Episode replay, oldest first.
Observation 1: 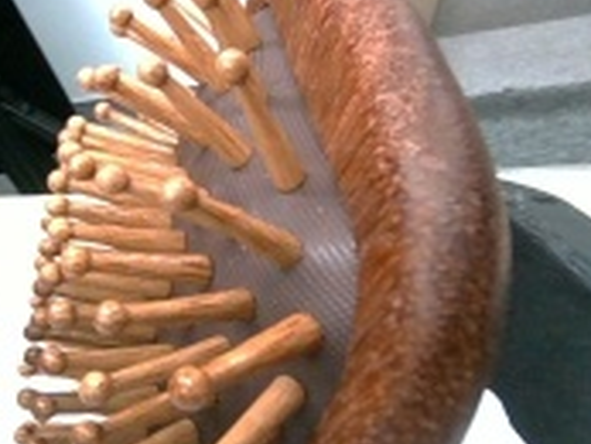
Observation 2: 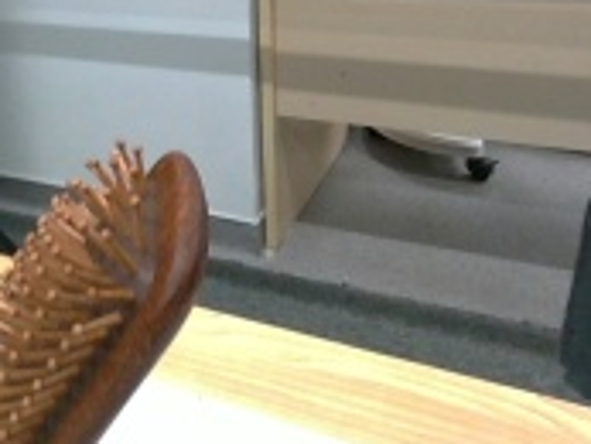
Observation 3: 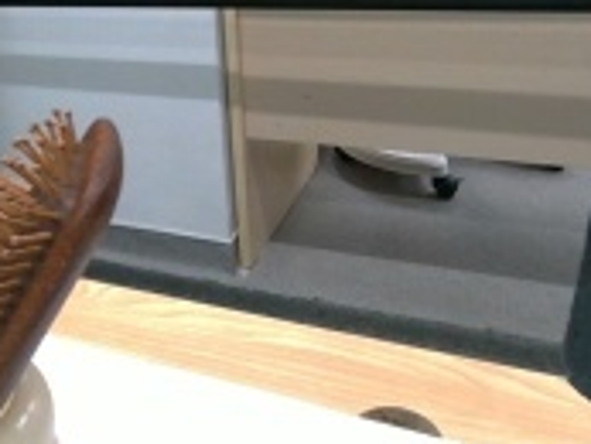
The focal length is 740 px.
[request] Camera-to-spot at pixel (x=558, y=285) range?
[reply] Approx. 168 cm
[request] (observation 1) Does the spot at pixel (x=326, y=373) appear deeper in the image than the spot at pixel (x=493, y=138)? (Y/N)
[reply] N
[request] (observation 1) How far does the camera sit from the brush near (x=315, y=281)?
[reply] Approx. 6 cm
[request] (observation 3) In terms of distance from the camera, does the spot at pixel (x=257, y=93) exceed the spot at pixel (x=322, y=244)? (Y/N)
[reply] N
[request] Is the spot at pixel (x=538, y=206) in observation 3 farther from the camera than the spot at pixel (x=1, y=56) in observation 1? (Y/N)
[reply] Y
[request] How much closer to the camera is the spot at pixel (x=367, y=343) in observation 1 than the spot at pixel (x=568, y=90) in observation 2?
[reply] 127 cm
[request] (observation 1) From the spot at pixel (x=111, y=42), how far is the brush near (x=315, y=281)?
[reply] Approx. 162 cm
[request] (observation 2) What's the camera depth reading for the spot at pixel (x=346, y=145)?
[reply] Approx. 213 cm
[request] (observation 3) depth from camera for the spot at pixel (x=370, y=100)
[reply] Approx. 146 cm
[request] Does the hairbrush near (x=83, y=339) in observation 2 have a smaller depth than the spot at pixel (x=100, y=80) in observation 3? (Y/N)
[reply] Y
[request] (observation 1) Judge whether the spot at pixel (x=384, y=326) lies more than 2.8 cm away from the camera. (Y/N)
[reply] Y
